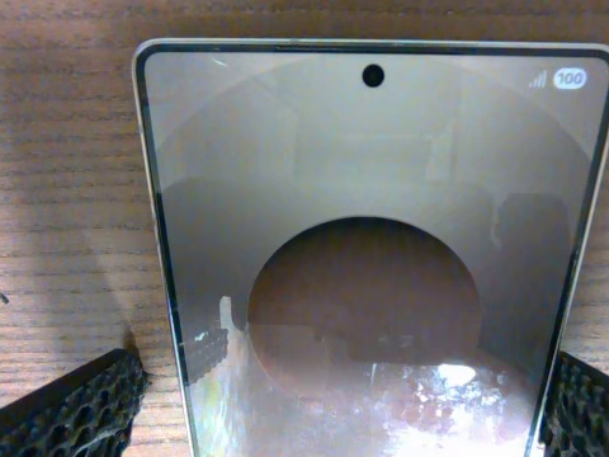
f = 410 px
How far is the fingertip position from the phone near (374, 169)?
approximately 0.050 meters

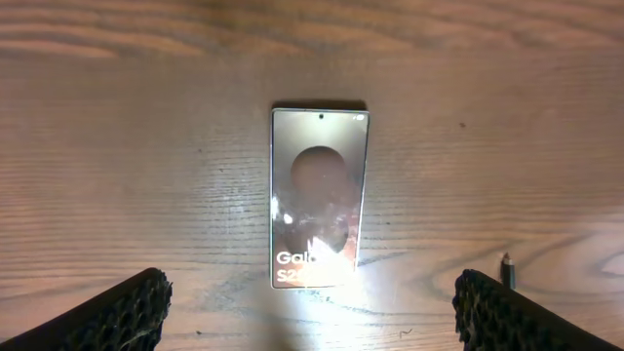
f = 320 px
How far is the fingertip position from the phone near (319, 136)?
approximately 0.164 meters

